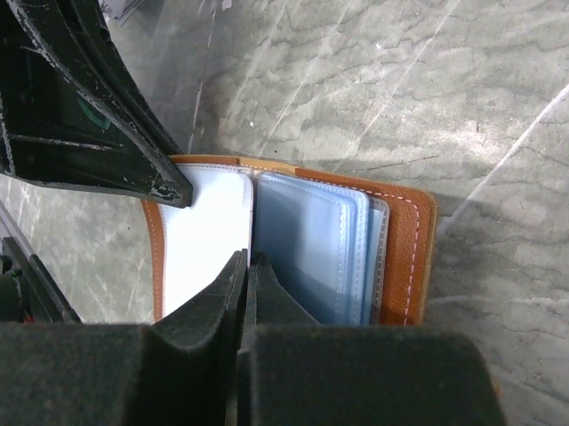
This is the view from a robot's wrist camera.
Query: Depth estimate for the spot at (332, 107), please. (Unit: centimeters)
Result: 14.3 centimeters
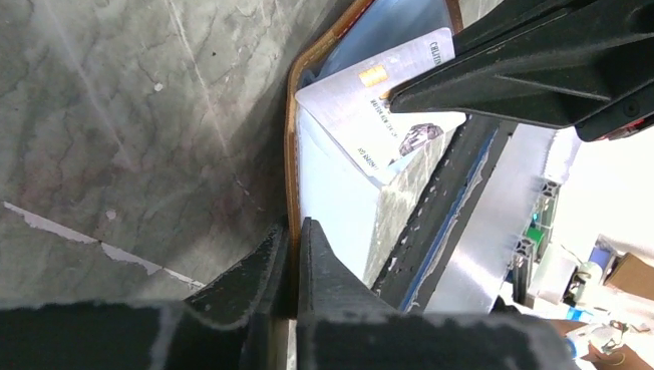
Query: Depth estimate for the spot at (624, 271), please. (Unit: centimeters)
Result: 218.2 centimeters
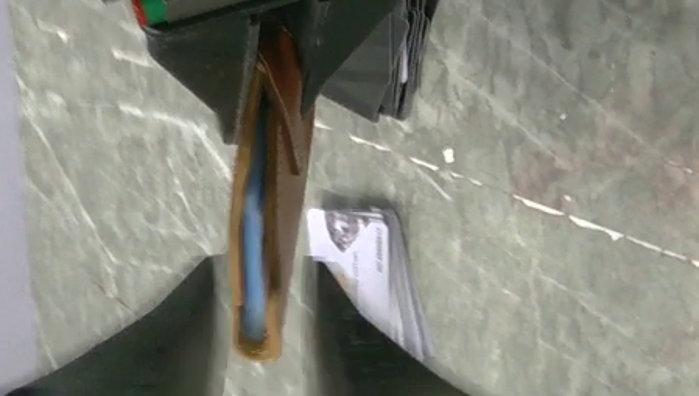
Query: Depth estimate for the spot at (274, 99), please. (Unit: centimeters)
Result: 17.0 centimeters
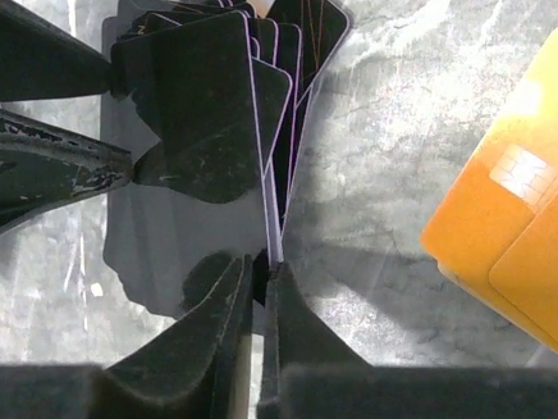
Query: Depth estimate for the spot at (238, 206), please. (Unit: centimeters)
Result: 15.0 centimeters
